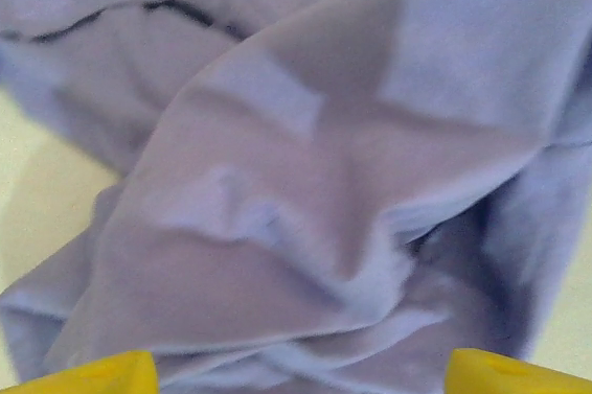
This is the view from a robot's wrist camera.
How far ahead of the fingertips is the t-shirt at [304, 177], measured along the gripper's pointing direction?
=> Roughly 7.0 cm.
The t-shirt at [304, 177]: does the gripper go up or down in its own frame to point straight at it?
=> Up.
